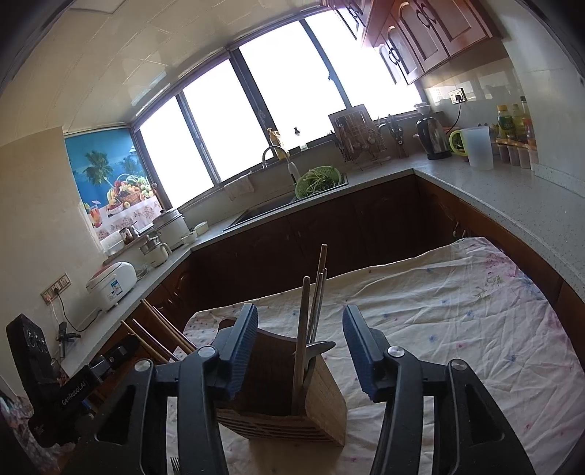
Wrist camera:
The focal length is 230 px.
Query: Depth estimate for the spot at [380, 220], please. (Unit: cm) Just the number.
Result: 111.9
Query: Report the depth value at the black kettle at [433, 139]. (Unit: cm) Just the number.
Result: 90.3
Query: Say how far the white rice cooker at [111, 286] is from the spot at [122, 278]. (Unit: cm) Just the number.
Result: 9.8
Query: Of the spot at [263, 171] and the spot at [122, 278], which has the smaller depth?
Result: spot at [122, 278]
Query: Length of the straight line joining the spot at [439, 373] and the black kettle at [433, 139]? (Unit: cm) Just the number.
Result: 123.3
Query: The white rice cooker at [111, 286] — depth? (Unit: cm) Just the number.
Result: 95.1
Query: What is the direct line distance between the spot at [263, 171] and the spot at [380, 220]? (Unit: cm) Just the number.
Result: 97.7
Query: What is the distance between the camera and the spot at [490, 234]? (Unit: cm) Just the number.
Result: 42.2
